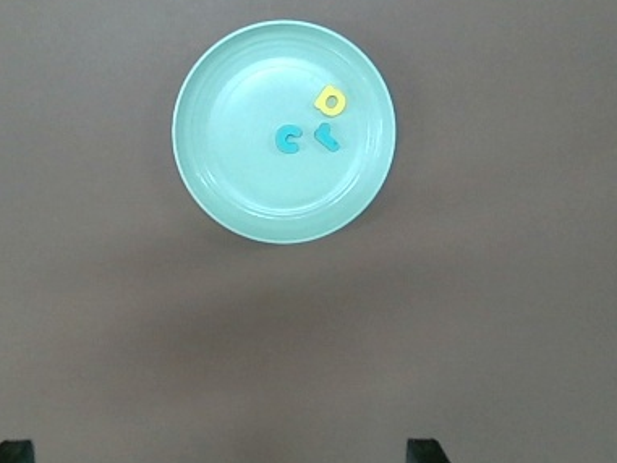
**Which is the far one, point 326,452 or point 94,75?**
point 326,452

**what is distance of point 400,402 to the camera
(in centimeters)**
65.1

**Which of the green plate at 242,144 and point 616,413 is at the front, depth-wise?**
green plate at 242,144

**please estimate depth for point 276,292
(in centimeters)**
61.2

**Give me the depth of point 387,42. (in centimeters)**
56.4

